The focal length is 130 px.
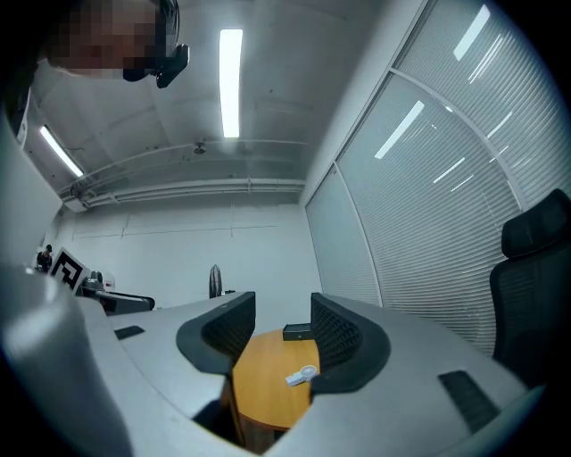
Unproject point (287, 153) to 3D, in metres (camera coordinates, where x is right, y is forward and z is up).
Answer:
(0.076, 2.855, 1.629)

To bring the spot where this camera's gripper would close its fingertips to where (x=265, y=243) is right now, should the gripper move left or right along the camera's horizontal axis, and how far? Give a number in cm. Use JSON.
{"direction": "left", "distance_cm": 33.9}

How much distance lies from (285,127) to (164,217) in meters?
3.09

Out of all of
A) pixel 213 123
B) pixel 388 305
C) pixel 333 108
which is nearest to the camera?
pixel 388 305

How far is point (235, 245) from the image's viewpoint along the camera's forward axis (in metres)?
2.34

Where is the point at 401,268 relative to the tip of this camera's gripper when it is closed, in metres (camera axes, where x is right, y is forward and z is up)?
(0.890, 0.703, -0.269)

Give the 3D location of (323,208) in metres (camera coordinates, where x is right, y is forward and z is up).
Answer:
(0.582, 1.963, 0.259)

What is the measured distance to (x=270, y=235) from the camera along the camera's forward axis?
99.28 inches

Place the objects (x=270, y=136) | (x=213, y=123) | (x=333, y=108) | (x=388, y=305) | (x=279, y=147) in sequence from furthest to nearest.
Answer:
1. (x=279, y=147)
2. (x=270, y=136)
3. (x=213, y=123)
4. (x=333, y=108)
5. (x=388, y=305)

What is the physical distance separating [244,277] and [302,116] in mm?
2999

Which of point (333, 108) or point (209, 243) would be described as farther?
point (209, 243)

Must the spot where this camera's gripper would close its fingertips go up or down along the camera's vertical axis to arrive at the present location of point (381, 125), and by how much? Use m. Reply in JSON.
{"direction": "up", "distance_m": 0.911}

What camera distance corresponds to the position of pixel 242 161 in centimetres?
280.3

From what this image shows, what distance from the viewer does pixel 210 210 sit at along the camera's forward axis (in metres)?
2.59

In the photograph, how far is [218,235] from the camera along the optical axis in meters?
2.38

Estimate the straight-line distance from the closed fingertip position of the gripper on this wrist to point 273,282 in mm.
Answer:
2200

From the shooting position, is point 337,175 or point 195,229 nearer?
point 337,175

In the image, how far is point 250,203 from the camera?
9.255ft

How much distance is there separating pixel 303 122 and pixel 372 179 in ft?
6.31

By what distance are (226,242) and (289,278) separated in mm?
1299

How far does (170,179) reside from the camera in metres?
2.53

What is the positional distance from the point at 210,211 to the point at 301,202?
189.9cm

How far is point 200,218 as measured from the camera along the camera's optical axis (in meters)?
2.47

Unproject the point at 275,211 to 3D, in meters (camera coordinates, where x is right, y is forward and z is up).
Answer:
(-0.191, 2.803, 0.306)

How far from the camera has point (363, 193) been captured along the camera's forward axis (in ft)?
3.89

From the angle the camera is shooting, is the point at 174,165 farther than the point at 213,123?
Yes

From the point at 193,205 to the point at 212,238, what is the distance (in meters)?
0.95
